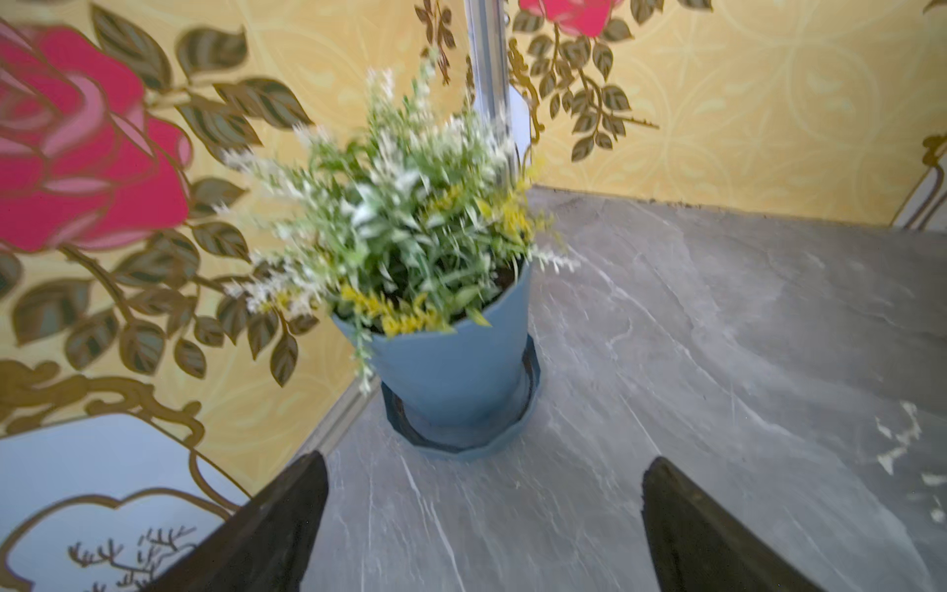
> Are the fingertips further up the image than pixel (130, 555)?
Yes.
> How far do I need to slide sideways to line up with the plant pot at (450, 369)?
0.6 in left.
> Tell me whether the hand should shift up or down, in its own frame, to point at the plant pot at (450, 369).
Down.
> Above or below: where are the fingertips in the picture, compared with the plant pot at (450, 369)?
Below.
